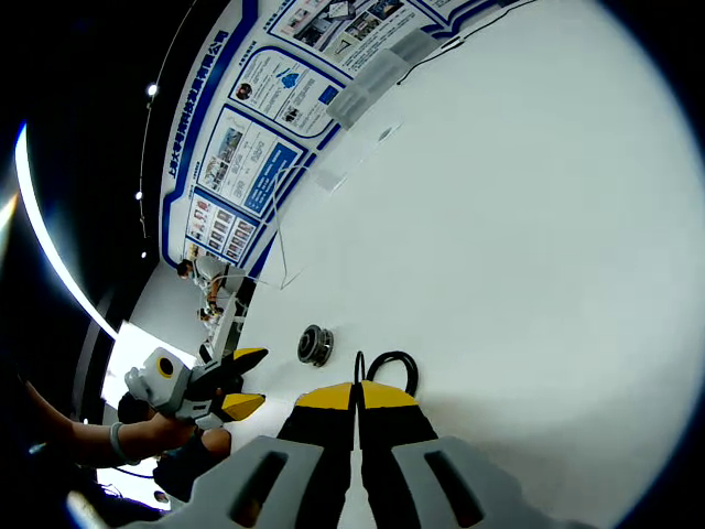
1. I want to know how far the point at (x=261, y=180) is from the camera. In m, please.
Approximately 2.299 m.
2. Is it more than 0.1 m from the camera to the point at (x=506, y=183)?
yes
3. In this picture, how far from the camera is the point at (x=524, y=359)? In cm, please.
About 8.2 cm from the camera.
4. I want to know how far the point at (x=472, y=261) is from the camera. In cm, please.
Somewhere near 13.6 cm.
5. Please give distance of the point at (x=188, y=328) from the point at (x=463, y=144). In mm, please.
They're about 4721 mm apart.
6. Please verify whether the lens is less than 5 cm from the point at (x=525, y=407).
no
